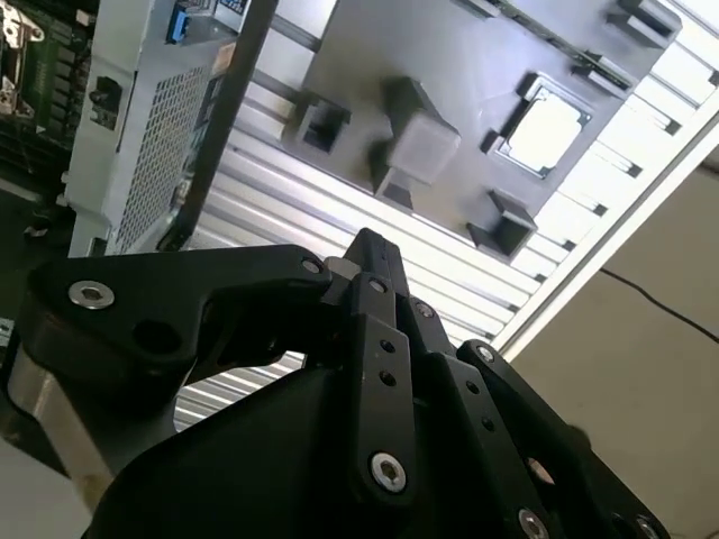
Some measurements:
Operator: Estimate the real-world distance between point (689, 385) and point (633, 343).
Robot: 34.9 cm
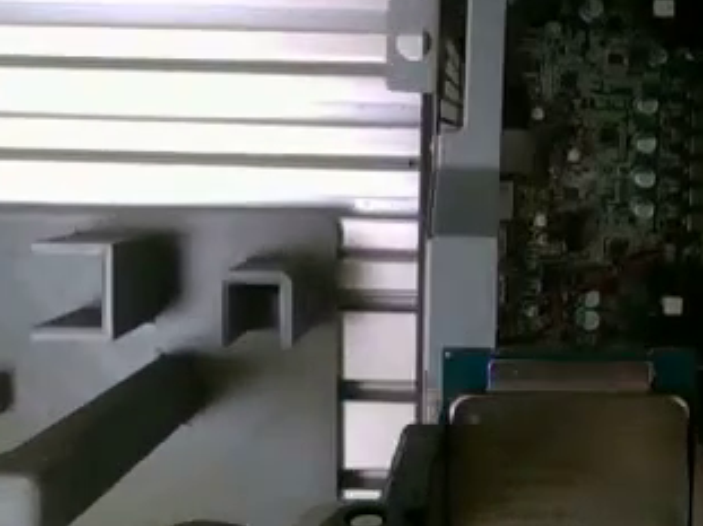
Operator: Estimate the real-world distance between point (681, 511) and point (16, 355).
Robot: 32.7 cm
